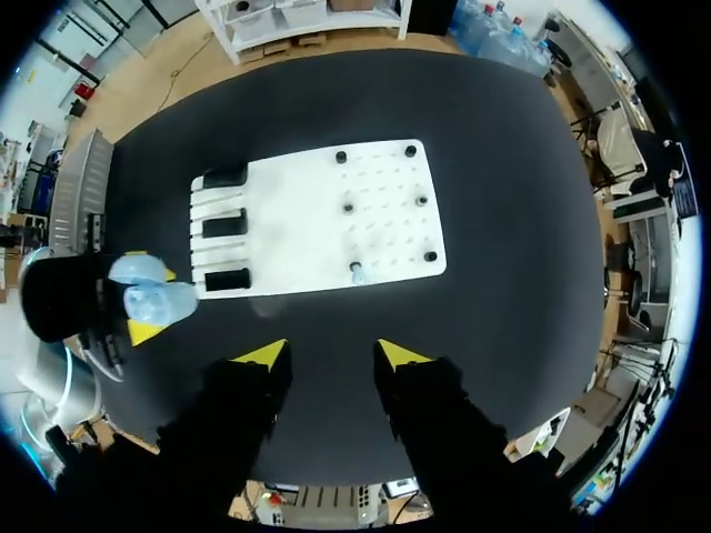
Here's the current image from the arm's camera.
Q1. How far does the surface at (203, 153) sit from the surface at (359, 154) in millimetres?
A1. That's roughly 215 millimetres.

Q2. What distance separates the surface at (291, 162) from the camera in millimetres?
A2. Around 250 millimetres.

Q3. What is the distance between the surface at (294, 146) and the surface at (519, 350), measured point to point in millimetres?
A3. Estimated: 398 millimetres.

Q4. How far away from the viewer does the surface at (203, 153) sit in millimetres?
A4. I'd estimate 264 millimetres.

